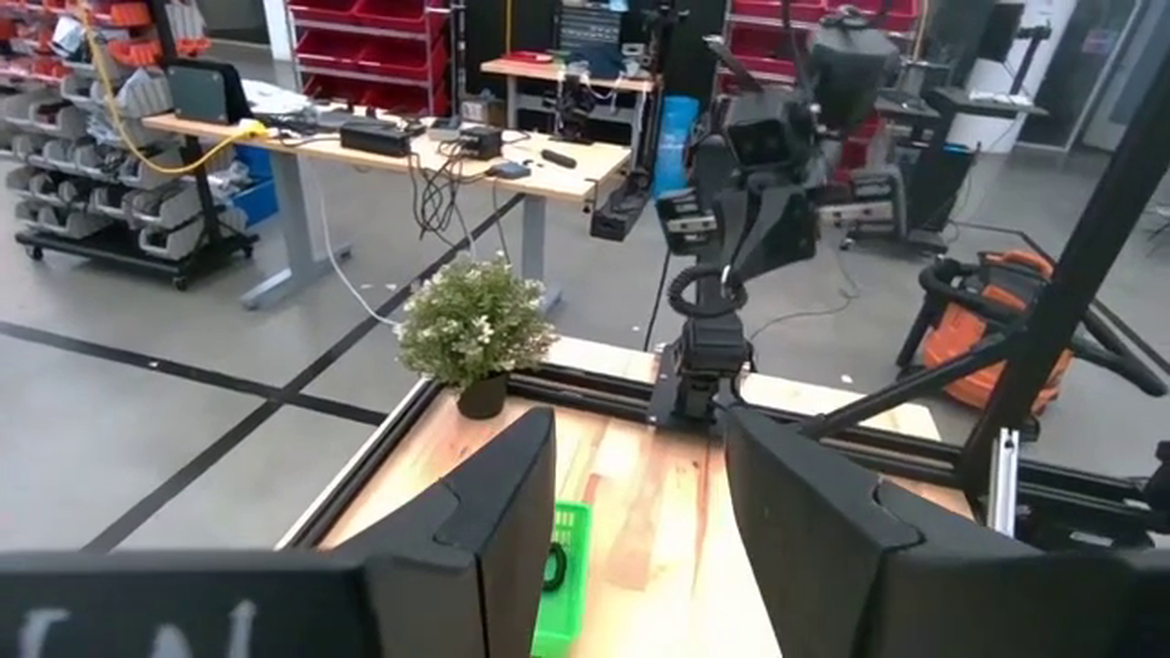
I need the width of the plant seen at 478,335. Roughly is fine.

roughly 18 centimetres

